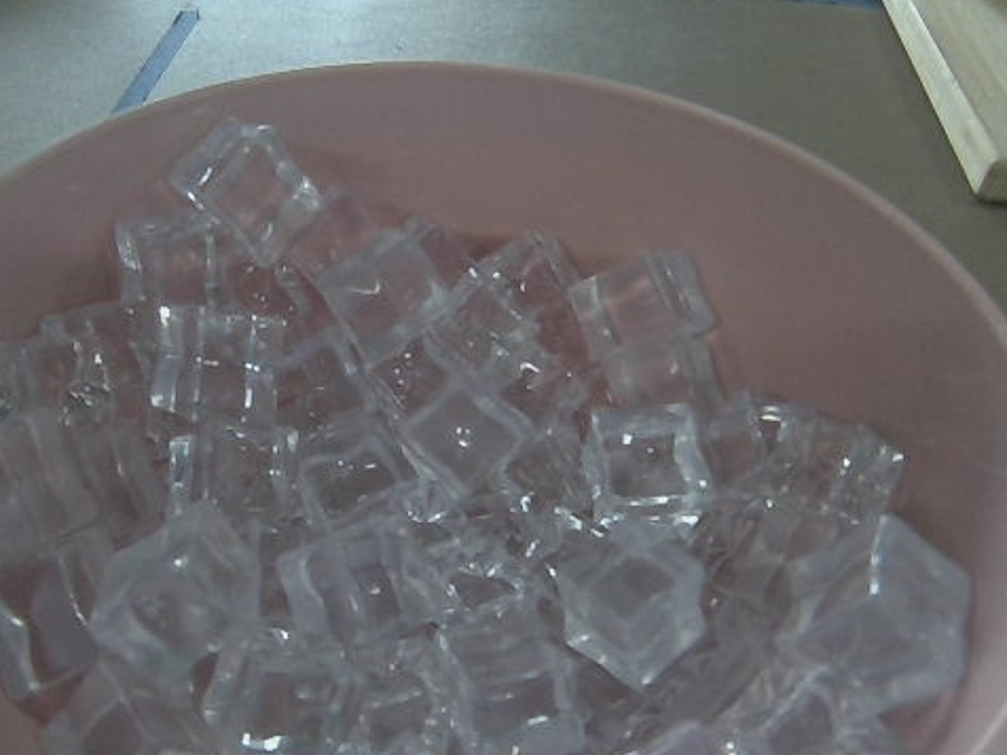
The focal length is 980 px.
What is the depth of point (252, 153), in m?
0.23
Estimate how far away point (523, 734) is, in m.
0.18
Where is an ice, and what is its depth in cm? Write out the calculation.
Position in the image: (240, 174)
Endpoints: (203, 140), (304, 230)
Size in the image = √((304 − 203)² + (230 − 140)²) = 135 px
True size ≈ 3.0 cm
Depth = focal length × true size ÷ size in the image = 980 × 3.0 ÷ 135 = 21.8 cm
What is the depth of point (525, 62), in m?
0.45
